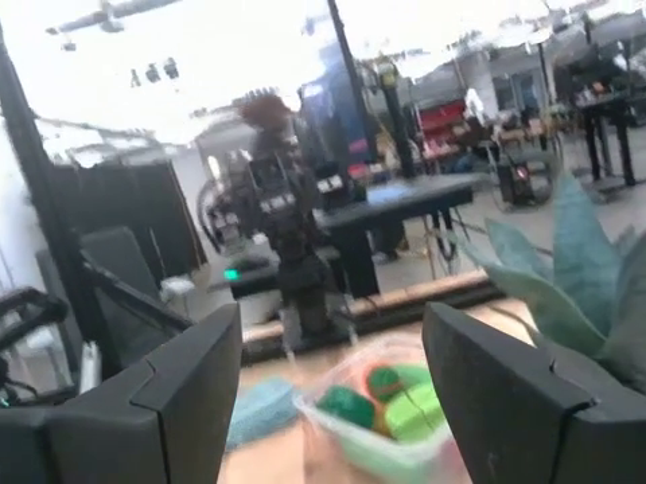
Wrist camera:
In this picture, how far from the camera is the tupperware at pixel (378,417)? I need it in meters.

The depth is 0.43 meters.

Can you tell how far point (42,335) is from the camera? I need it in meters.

About 1.73 meters from the camera.

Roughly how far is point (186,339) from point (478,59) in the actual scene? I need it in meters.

5.59 meters or so.

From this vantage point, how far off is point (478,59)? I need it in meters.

Point (478,59) sits about 4.98 meters away.

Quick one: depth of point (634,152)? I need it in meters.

It's about 5.44 meters away.

